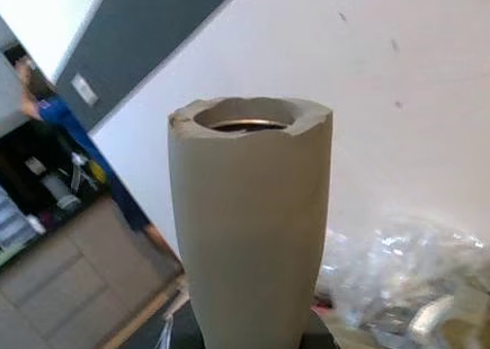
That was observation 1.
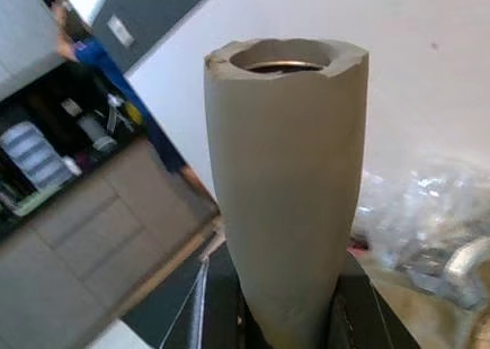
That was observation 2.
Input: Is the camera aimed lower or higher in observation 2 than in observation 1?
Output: lower
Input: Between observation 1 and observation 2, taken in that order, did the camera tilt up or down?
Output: down
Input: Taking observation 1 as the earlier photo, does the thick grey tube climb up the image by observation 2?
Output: yes
